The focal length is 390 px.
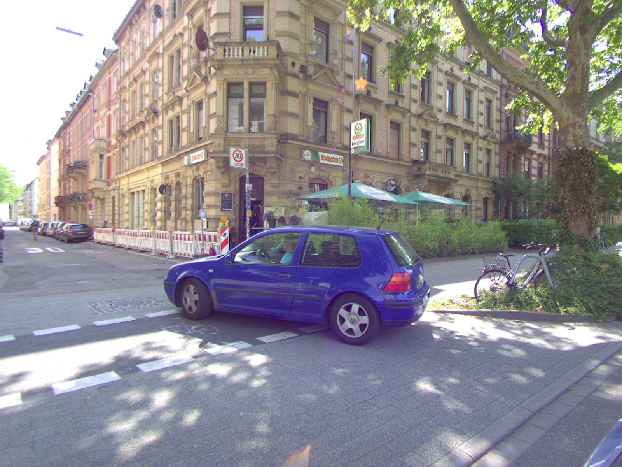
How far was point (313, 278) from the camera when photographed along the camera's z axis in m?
4.94

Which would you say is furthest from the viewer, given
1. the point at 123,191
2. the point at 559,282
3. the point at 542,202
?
the point at 123,191

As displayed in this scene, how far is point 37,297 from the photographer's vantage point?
24.5ft

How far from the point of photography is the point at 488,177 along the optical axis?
96.4 feet

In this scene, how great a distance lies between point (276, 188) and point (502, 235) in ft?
36.9

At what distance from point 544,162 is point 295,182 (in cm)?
3072

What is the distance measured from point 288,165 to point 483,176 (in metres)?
18.0

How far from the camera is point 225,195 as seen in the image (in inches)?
700

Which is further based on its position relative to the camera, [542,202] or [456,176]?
[542,202]

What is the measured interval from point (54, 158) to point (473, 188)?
70.6m

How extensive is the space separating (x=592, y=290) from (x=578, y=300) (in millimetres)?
531

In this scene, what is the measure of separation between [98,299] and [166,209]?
58.9ft

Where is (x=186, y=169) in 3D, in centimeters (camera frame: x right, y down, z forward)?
(-668, -333, 2086)

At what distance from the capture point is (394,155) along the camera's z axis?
75.6 feet

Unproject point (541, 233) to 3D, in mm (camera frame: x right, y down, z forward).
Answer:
(12995, 19, 21379)

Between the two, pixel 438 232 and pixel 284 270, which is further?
pixel 438 232

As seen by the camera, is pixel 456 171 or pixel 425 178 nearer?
pixel 425 178

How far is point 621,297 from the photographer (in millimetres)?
6489

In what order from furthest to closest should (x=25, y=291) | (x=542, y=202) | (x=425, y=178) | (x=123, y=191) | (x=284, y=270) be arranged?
(x=123, y=191) → (x=542, y=202) → (x=425, y=178) → (x=25, y=291) → (x=284, y=270)

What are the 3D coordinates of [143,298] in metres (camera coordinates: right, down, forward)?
(-3.09, 1.15, 7.23)

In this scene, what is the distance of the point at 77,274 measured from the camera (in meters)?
11.4

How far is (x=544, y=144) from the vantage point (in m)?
36.4

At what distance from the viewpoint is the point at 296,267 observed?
507 centimetres
